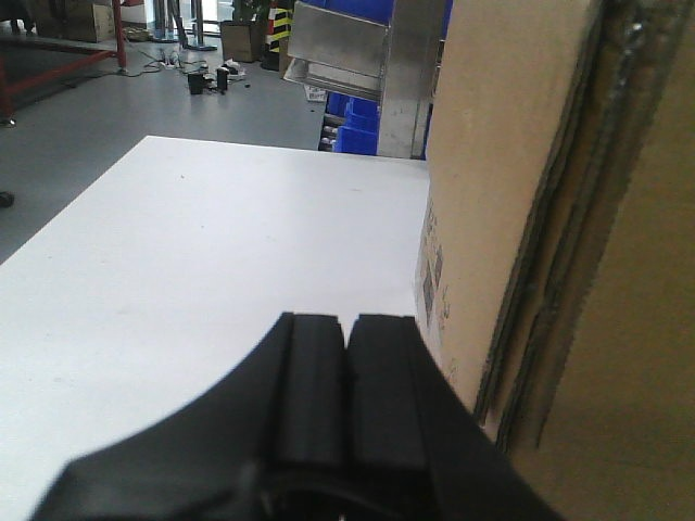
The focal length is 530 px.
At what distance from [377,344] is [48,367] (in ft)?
1.008

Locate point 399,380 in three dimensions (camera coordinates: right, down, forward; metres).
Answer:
(0.011, 0.024, 0.090)

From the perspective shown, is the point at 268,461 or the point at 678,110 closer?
the point at 268,461

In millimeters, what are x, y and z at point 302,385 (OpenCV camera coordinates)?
(-5, 24, 85)

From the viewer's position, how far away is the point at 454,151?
0.256m

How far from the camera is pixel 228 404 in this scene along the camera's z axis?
76 mm

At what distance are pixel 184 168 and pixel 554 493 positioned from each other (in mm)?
567

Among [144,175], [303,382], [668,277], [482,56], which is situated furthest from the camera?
[144,175]

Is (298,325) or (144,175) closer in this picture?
(298,325)

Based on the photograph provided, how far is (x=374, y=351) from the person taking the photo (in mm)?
99

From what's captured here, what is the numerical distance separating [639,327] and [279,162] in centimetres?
59.0

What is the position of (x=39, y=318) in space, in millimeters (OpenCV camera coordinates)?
(-206, 57, 378)

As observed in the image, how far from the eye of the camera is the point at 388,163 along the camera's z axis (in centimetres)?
70.7

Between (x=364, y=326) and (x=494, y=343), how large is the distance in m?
0.062

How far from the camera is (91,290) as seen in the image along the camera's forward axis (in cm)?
41.1

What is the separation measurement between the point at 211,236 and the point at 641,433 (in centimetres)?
41.7

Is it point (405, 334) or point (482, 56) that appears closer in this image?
point (405, 334)

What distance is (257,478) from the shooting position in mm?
60

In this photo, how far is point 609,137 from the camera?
0.365 ft

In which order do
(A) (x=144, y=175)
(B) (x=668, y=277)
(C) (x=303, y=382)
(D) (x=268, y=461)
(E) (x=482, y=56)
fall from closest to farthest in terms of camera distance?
1. (D) (x=268, y=461)
2. (C) (x=303, y=382)
3. (B) (x=668, y=277)
4. (E) (x=482, y=56)
5. (A) (x=144, y=175)

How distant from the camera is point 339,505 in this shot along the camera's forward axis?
2.71 inches

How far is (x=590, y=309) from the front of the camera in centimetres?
12.2
